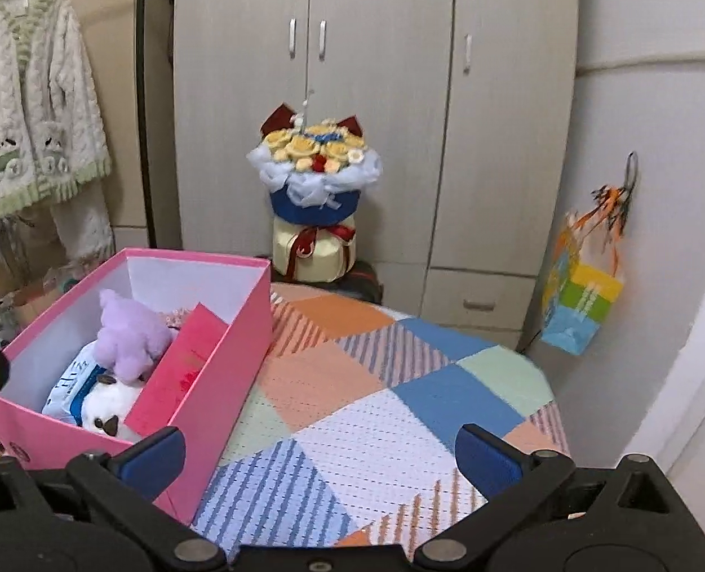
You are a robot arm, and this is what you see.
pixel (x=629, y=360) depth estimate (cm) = 66
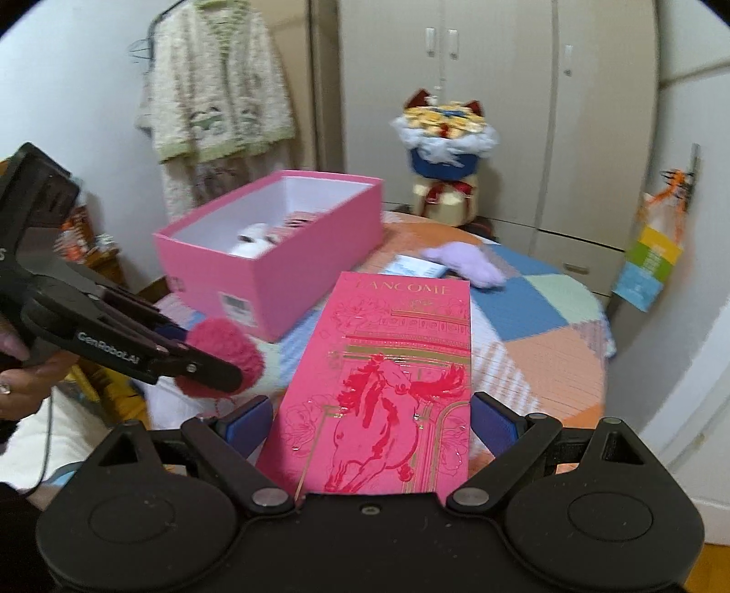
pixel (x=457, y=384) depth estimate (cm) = 14
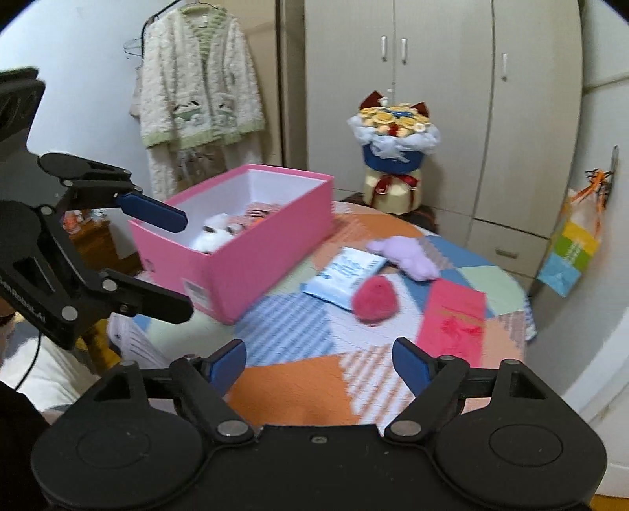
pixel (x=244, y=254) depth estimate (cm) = 34
